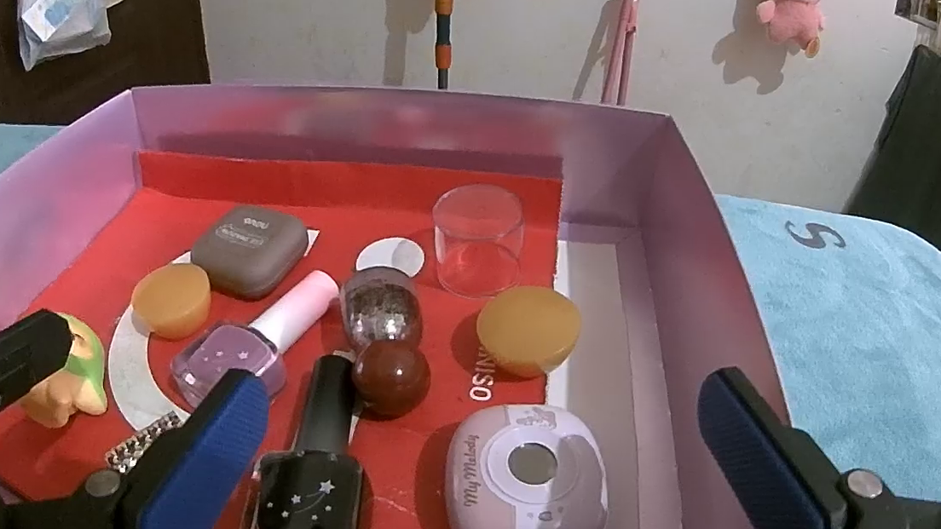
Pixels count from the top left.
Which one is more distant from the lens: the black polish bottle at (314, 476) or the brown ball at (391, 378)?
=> the brown ball
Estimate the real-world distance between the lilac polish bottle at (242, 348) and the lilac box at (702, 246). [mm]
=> around 169 mm
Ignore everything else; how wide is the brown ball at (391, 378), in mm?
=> around 26 mm
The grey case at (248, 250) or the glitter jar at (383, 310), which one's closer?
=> the glitter jar
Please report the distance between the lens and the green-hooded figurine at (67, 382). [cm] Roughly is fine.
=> around 14 cm
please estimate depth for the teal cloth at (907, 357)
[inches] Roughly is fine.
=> around 8 in
